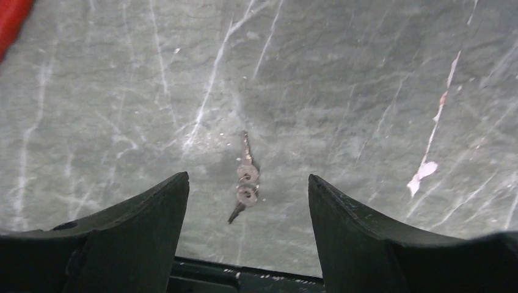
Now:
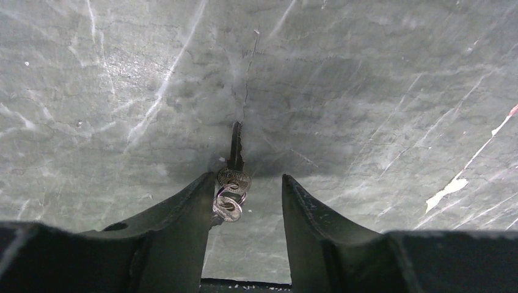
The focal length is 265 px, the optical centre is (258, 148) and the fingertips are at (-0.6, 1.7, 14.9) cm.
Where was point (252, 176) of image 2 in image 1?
[260, 170]
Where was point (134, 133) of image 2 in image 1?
[186, 146]
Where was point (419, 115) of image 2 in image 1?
[366, 112]
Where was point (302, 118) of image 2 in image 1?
[283, 125]
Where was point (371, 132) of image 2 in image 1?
[335, 129]
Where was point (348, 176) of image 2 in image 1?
[329, 165]
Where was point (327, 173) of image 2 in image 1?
[313, 165]
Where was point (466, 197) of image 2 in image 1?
[445, 179]
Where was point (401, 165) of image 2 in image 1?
[369, 154]
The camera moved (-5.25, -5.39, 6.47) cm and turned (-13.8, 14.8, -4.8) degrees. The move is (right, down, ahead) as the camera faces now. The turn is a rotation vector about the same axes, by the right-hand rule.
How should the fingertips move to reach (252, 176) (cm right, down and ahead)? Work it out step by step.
Match in image 1: (260, 170)
Lens distortion: small
Without the rotation = (260, 170) rotated by (13.8, -14.8, 4.8) degrees = (190, 102)
Parallax in y = 102 - 176 = -74 px
Pixels from centre = 102 - 148 = -46 px
Depth = (focal length * move down - pixels from centre * move ahead) / parallax = (265 * (-5.39) - (-46) * 6.47) / (-74) = (-1428.35 - (-297.62)) / (-74) = -1130.73 / (-74) = 15.3 cm
Right of the camera = (x - centre x) * depth / focal length = (252 - 258) * 15.3 / 265 = -0.3 cm
Down from the camera = (y - centre y) * depth / focal length = (176 - 148) * 15.3 / 265 = 1.6 cm
Offset = (right, down, depth) - fingertips = (-0.3, 1.6, 15.3) - (-0.6, 1.7, 14.9) = (0.3, -0.1, 0.4) cm
If I closed now, would that point be between the fingertips? yes
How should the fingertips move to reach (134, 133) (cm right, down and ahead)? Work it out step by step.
Match in image 1: (186, 146)
Lens distortion: small
Without the rotation = (186, 146) rotated by (13.8, -14.8, 4.8) degrees = (104, 66)
Parallax in y = 66 - 133 = -67 px
Pixels from centre = 66 - 148 = -82 px
Depth = (focal length * move down - pixels from centre * move ahead) / parallax = (265 * (-5.39) - (-82) * 6.47) / (-67) = (-1428.35 - (-530.54)) / (-67) = -897.81 / (-67) = 13.4 cm
Right of the camera = (x - centre x) * depth / focal length = (134 - 258) * 13.4 / 265 = -6.3 cm
Down from the camera = (y - centre y) * depth / focal length = (133 - 148) * 13.4 / 265 = -0.8 cm
Offset = (right, down, depth) - fingertips = (-6.3, -0.8, 13.4) - (-0.6, 1.7, 14.9) = (-5.7, -2.5, -1.5) cm
If I closed now, would that point be between the fingertips? no
